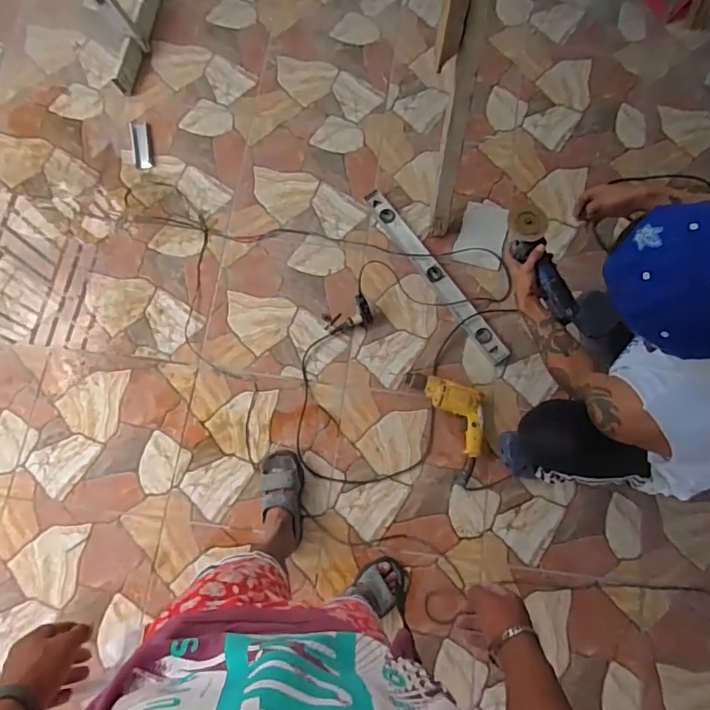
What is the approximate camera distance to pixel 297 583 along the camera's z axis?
119.7cm

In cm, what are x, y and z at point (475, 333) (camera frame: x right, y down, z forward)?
(32.2, -5.4, 134.8)

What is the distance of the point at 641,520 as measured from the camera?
4.002 feet

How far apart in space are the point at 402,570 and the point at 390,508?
0.496 feet

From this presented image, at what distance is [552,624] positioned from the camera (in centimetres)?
115.5

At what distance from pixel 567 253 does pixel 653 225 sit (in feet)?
2.99

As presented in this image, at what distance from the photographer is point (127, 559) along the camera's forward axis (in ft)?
3.99

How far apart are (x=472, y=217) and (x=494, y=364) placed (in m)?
0.41

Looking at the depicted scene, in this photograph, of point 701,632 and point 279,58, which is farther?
point 279,58

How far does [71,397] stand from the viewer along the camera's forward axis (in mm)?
1324

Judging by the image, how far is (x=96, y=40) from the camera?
60.91 inches

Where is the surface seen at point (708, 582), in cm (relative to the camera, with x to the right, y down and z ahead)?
(85.2, 55.0, 116.2)

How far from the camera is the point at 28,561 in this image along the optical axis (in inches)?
47.28

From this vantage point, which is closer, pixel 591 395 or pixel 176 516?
pixel 591 395

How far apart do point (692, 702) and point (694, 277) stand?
112.1 centimetres

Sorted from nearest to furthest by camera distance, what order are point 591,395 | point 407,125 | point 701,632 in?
point 591,395, point 701,632, point 407,125

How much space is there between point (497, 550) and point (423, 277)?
72.8 cm

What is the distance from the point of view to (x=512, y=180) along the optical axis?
56.00 inches

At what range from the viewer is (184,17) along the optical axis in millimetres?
1548

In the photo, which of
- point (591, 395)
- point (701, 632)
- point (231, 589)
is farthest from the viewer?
point (701, 632)

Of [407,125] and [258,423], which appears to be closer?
[258,423]

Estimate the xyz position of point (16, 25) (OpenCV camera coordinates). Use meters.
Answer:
(-0.953, -0.924, 1.530)

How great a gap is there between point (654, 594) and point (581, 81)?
1383 millimetres
